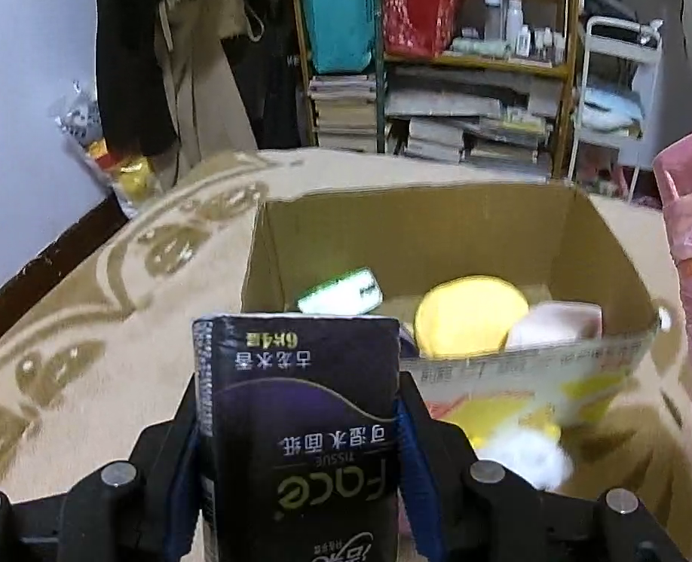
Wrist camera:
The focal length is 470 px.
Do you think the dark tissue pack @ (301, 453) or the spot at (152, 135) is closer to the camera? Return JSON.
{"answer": "dark tissue pack @ (301, 453)"}
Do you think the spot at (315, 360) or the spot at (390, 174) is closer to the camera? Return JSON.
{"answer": "spot at (315, 360)"}
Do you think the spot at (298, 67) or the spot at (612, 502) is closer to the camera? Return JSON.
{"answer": "spot at (612, 502)"}
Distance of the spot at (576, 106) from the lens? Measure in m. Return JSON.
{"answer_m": 0.988}
